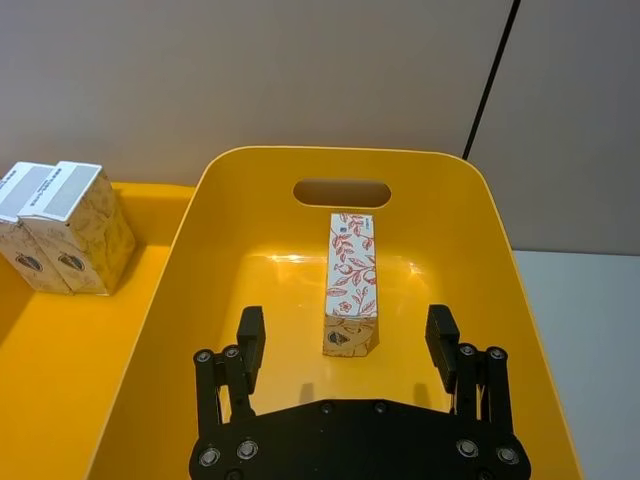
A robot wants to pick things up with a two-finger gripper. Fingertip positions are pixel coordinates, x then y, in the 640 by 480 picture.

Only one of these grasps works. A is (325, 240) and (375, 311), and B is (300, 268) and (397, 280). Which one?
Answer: B

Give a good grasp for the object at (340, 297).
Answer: [[313, 280], [384, 284]]

